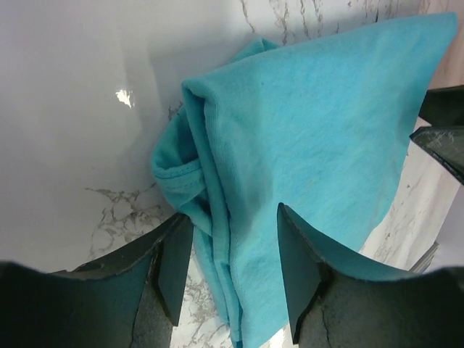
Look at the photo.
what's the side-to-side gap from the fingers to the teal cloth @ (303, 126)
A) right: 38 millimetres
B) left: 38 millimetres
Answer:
A
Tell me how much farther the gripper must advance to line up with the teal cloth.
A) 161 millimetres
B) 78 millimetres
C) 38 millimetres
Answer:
C
